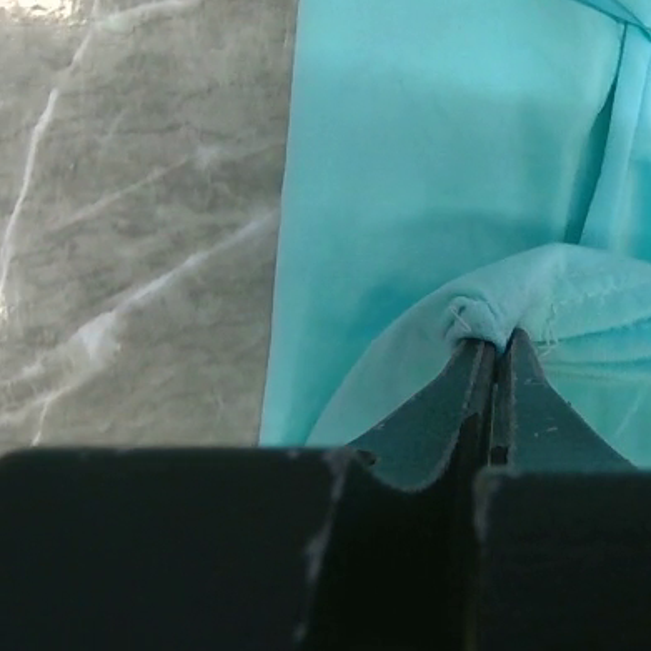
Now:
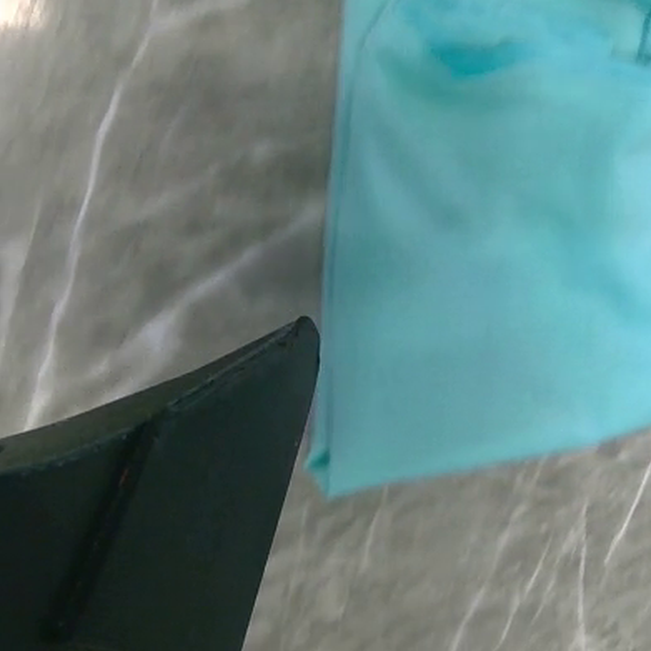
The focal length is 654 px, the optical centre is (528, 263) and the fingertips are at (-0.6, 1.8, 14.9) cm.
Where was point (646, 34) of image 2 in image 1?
[623, 50]
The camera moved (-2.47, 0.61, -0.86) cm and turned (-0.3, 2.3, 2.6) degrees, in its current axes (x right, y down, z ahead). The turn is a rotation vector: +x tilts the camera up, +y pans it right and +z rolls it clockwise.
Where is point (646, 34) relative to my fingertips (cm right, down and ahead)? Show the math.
In image 1: (623, 50)
Lens distortion: small
Without the rotation = (623, 50) rotated by (0.3, -2.3, -2.6) degrees = (587, 44)
Shift in x = 587 − 646 = -59 px
Pixels from centre = 587 − 528 = 59 px
Depth = (focal length × move right − pixels from centre × move ahead) / shift = (654 × (-2.47) − 59 × (-0.86)) / (-59) = (-1615.38 − (-50.74)) / (-59) = -1564.64 / (-59) = 26.5 cm
Right of the camera = (x − centre x) × depth / focal length = (646 − 528) × 26.5 / 654 = 4.8 cm
Down from the camera = (y − centre y) × depth / focal length = (34 − 263) × 26.5 / 654 = -9.3 cm
From the fingertips = (right, down, depth) − fingertips = (4.8, -9.3, 26.5) − (-0.6, 1.8, 14.9) = (5.4, -11.1, 11.6) cm
Would the fingertips close on that exact spot? no
